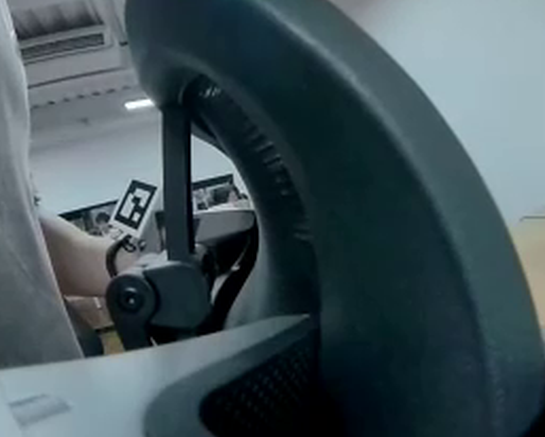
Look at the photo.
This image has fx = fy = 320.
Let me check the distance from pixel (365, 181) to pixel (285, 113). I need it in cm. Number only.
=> 2.6
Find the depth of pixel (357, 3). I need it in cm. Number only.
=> 212.2
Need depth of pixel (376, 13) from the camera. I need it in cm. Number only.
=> 193.3
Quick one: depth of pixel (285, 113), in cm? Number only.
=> 7.6
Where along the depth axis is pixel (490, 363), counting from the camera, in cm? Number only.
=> 5.6
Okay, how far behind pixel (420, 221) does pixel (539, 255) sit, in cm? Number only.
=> 53.2
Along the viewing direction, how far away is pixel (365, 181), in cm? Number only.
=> 6.6
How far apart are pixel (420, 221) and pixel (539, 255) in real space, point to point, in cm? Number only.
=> 80.4
